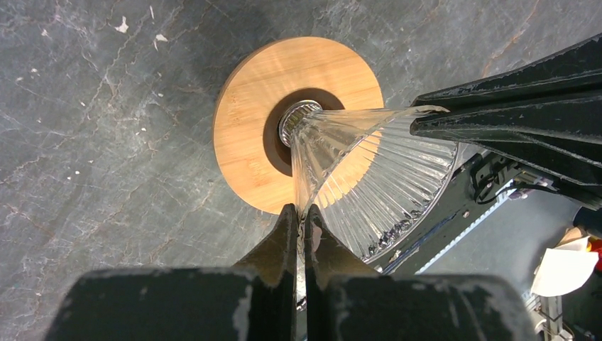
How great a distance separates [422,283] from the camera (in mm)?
33

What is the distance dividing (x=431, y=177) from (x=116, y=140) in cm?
23.4

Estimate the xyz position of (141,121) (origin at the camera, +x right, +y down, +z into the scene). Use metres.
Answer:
(-0.132, -0.040, 0.245)

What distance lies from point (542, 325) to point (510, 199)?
0.523 metres

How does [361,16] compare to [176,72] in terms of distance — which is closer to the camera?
[176,72]

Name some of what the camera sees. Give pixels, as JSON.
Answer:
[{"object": "clear ribbed funnel", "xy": [376, 185]}]

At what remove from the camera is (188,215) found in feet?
0.965

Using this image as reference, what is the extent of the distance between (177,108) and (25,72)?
0.096 meters

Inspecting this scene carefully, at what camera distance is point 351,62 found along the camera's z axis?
193mm

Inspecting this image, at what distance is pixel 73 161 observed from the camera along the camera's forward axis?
0.776 feet

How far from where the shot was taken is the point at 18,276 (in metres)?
0.254

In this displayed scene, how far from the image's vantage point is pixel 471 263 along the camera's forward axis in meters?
0.541

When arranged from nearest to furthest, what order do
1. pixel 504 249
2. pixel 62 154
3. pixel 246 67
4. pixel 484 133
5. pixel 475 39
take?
pixel 484 133, pixel 246 67, pixel 62 154, pixel 475 39, pixel 504 249

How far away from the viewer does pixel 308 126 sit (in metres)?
0.172

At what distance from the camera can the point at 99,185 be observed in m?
0.251

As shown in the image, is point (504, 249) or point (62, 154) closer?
point (62, 154)

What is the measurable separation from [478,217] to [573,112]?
0.456 metres

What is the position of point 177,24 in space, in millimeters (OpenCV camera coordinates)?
(-96, -110, 228)
